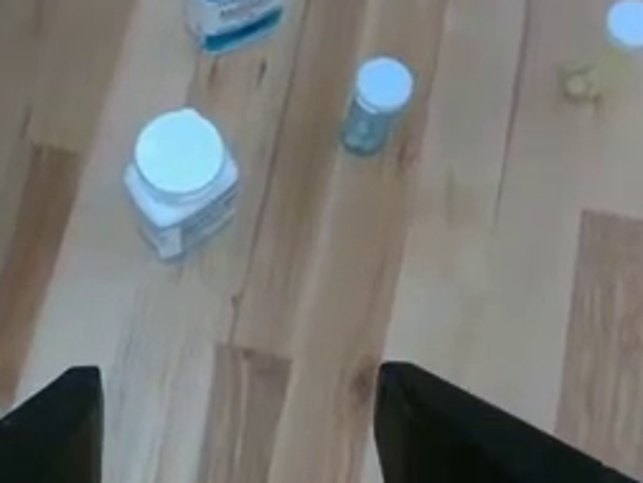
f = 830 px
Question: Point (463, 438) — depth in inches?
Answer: Around 3.3in.

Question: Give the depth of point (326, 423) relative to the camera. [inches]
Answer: Around 16.3in.

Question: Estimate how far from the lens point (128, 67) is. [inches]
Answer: Around 18.1in.

